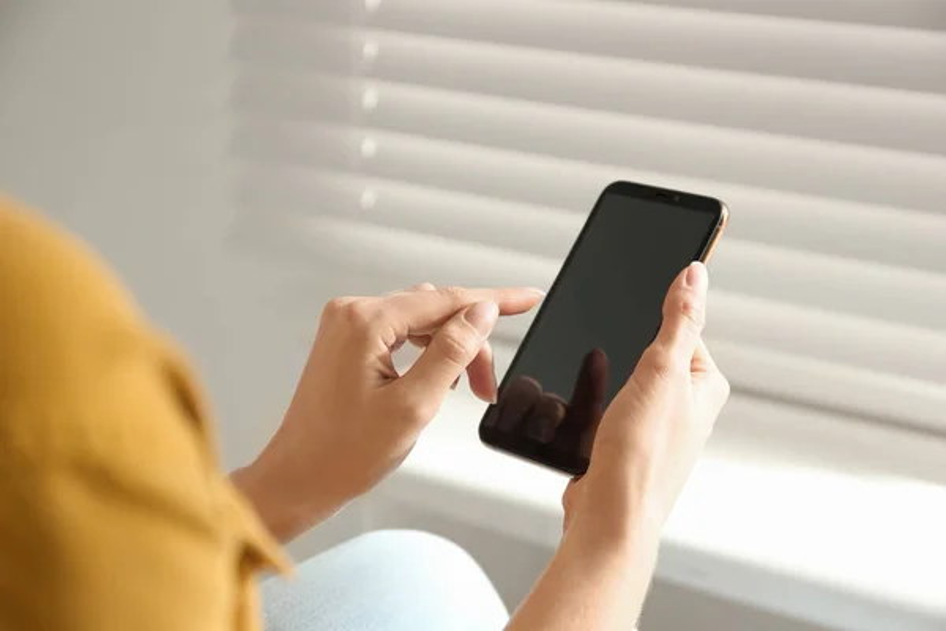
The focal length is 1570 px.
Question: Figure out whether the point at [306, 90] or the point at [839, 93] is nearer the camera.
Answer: point at [839, 93]

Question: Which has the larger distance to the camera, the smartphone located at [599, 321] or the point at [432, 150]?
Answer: point at [432, 150]

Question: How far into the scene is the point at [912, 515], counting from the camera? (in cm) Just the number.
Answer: 83.3

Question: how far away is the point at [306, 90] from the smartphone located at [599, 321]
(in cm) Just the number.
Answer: 28.6

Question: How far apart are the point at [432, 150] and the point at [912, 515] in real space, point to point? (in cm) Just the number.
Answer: 33.7

